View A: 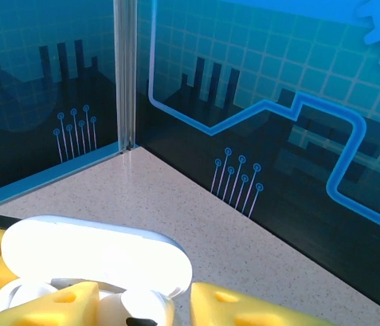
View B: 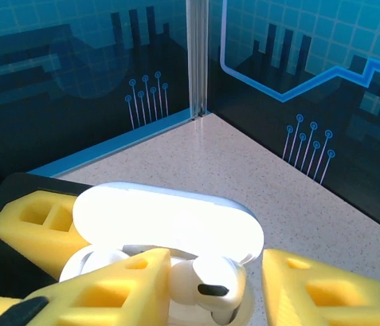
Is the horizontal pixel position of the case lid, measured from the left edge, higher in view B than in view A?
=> Yes.
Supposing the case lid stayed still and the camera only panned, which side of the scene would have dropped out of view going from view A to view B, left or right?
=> Right.
